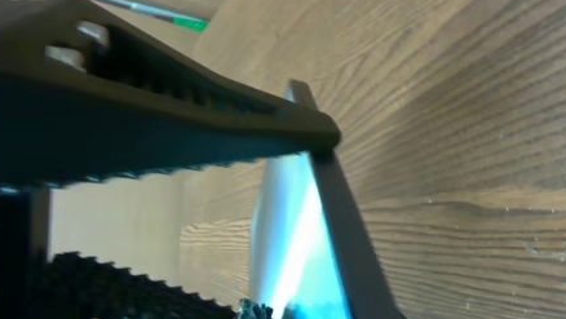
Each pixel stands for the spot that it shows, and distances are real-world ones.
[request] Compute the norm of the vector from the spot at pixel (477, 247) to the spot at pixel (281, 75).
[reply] approx. 31.9 centimetres
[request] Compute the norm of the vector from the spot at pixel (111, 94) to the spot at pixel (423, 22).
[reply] approx. 24.9 centimetres
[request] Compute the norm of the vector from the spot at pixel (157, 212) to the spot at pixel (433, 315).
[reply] approx. 70.9 centimetres
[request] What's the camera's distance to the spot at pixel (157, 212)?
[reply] approx. 86.3 centimetres
